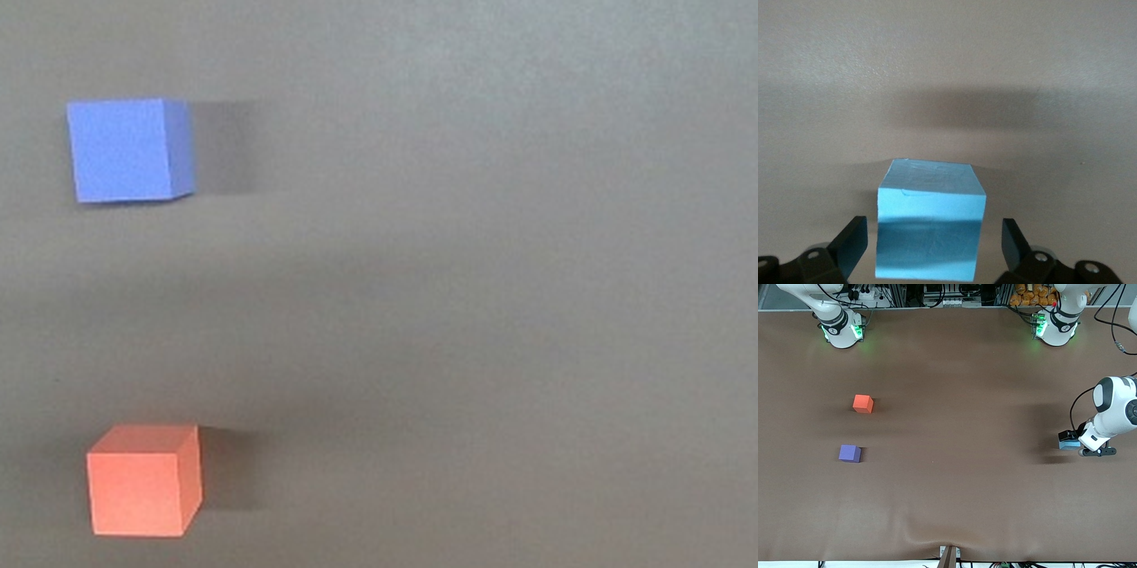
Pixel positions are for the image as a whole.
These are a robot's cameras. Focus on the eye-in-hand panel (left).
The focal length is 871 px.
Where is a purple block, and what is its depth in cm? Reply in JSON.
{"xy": [129, 149], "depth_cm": 52.5}
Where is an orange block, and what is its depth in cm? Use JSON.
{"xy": [144, 483], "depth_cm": 58.5}
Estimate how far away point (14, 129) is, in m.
0.588
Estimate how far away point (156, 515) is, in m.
0.591
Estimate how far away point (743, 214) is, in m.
0.584
